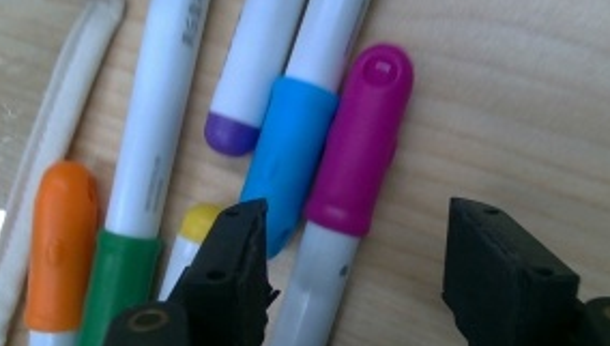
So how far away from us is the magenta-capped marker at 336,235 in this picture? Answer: 11.5 cm
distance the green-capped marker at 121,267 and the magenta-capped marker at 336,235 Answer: 6.0 cm
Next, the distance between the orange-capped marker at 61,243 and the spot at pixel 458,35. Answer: 12.2 cm
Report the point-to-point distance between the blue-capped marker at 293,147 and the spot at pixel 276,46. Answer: 2.7 cm
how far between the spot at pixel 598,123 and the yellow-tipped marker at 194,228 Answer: 10.7 cm
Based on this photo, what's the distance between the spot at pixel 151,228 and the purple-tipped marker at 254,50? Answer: 5.6 cm
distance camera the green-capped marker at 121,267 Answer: 12.6 cm
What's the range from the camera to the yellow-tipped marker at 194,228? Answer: 12.4 cm
